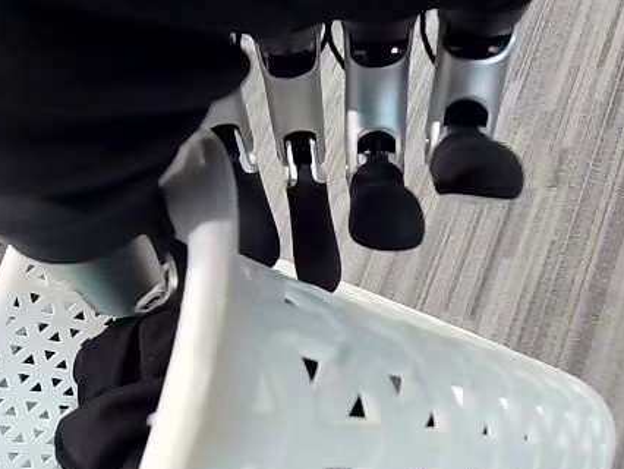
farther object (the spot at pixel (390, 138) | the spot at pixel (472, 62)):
the spot at pixel (390, 138)
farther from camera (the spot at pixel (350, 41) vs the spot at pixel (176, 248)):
the spot at pixel (350, 41)
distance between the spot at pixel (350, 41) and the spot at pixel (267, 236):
62 mm
